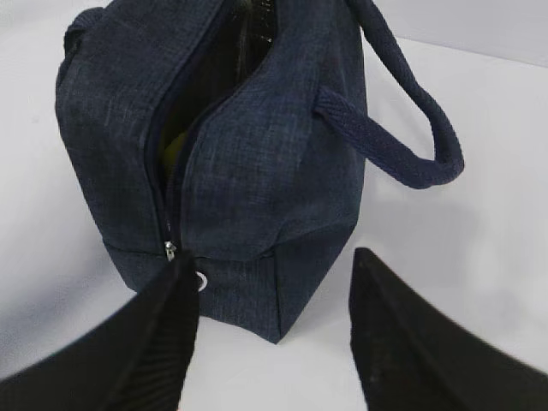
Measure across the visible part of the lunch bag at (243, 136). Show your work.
True span ≈ 20.7 cm
Endpoints: (98, 229), (394, 40)
Span in the image = √((394 - 98)² + (229 - 40)²) = 351 px
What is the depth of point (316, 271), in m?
0.263
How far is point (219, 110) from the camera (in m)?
0.185
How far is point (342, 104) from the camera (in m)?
0.183
